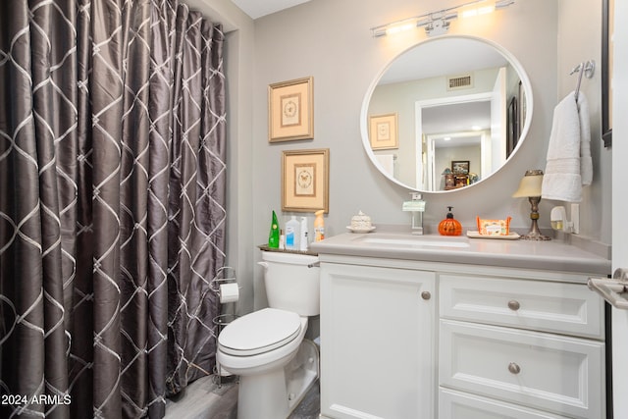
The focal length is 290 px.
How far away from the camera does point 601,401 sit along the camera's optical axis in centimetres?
89

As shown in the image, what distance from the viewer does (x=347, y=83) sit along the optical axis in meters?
1.86

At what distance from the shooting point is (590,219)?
43.0 inches

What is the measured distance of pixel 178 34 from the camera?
1.70m

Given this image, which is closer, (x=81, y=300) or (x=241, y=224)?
(x=81, y=300)

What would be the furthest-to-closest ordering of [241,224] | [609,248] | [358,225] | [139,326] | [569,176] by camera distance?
[241,224]
[358,225]
[139,326]
[569,176]
[609,248]

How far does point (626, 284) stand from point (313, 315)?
1385 millimetres

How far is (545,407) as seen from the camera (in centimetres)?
96

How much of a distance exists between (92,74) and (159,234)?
2.52 ft

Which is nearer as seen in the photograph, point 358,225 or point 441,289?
point 441,289

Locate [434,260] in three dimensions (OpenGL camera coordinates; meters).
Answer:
(0.45, -0.19, -1.09)

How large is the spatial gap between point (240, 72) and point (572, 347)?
2.24 m

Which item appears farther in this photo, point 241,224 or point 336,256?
point 241,224

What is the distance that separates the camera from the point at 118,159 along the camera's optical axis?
1312 millimetres

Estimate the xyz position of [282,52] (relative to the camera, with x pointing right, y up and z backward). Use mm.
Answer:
(-228, 1121, -2068)

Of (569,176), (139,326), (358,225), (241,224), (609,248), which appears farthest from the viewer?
(241,224)

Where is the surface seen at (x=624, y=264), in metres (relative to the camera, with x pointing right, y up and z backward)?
(0.59, -0.11, -0.55)

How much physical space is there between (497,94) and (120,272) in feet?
6.97

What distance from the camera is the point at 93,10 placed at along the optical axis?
126 cm

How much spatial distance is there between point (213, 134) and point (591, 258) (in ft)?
6.35

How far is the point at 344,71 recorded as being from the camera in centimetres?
186

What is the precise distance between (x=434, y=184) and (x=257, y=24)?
1733 mm

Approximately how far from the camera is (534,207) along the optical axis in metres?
1.41
